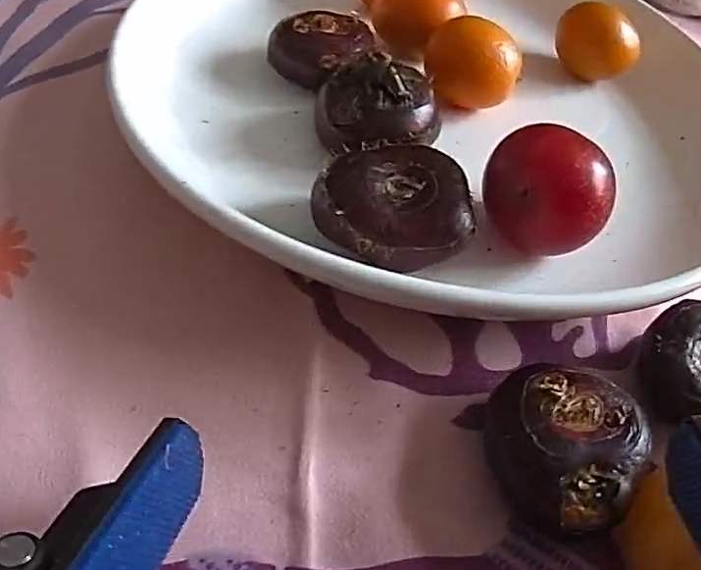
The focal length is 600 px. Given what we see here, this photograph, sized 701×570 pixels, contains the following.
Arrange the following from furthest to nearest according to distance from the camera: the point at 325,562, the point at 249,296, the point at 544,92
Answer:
the point at 544,92 → the point at 249,296 → the point at 325,562

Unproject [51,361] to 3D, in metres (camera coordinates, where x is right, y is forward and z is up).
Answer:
(-0.084, 0.152, -0.021)

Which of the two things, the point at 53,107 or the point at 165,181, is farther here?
the point at 53,107

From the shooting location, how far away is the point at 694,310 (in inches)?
6.06

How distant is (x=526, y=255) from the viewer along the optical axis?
17.8 centimetres

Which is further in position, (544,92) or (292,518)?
(544,92)

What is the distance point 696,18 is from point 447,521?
1.275 ft

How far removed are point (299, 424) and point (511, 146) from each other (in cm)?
9.5

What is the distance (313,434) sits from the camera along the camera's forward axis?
0.484ft

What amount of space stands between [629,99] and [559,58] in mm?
38

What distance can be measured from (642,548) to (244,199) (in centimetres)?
14.5

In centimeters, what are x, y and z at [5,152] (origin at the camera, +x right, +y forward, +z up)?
(-13.3, 19.9, 4.8)

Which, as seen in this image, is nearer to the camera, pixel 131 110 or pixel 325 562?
pixel 325 562

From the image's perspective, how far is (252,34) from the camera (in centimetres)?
24.4

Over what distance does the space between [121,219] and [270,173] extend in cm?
5.1

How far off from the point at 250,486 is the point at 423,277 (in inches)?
2.82

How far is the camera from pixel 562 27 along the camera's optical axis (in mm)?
240

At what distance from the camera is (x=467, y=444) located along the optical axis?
14.8 cm

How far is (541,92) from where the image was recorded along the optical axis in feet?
0.794

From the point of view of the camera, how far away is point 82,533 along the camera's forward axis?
0.079 m

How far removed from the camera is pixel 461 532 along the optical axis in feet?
0.442

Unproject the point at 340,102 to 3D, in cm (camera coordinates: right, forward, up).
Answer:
(-0.4, 18.5, 5.7)

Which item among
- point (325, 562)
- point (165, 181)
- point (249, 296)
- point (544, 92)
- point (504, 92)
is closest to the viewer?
point (325, 562)
